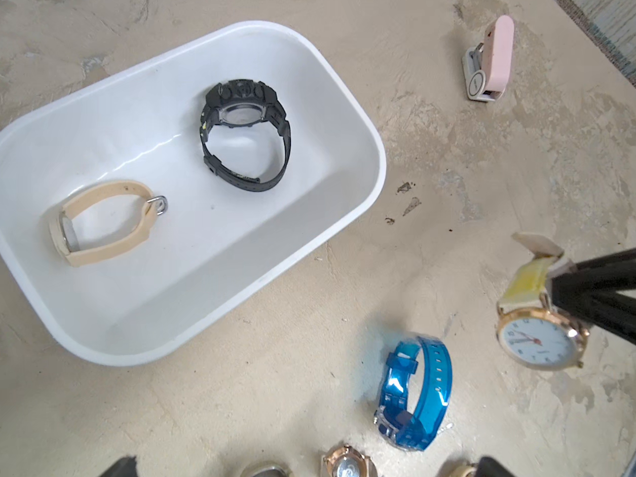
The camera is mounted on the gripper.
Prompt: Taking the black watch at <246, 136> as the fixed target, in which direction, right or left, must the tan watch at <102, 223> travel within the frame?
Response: right

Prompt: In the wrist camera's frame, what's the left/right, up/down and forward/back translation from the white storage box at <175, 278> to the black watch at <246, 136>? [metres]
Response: 0.047 metres right, 0.117 metres up, 0.039 metres forward

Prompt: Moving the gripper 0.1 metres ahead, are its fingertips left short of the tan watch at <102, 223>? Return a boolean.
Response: true

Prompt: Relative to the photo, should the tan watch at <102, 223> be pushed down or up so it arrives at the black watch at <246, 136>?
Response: up

